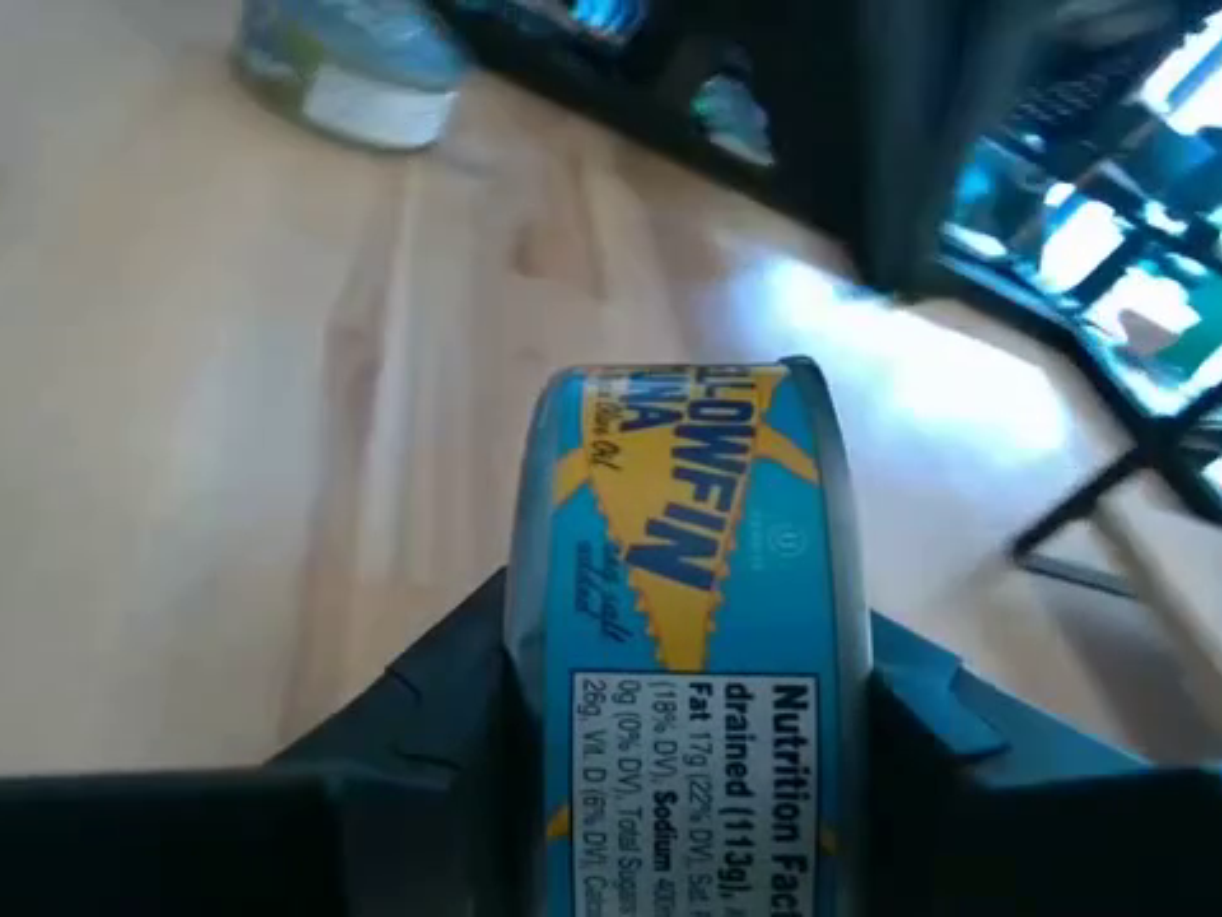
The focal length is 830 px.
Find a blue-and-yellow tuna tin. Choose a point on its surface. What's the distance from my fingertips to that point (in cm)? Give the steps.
Where the fingertips would meet: at (661, 601), depth ≈ 10.9 cm
Blue-and-yellow tuna tin: at (693, 587), depth ≈ 7.6 cm
Forward = object depth - fingertip depth = 7.6 - 10.9 = -3.3 cm
Right of the fingertips ≈ 0.0 cm
Down from the fingertips ≈ -0.7 cm
Straight-line distance = √(forward² + right² + down²) = √((-3.3)² + 0.0² + (-0.7)²) = 3.4 cm
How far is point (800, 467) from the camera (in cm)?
8.1
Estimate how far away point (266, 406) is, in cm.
20.7
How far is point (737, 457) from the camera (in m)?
0.082
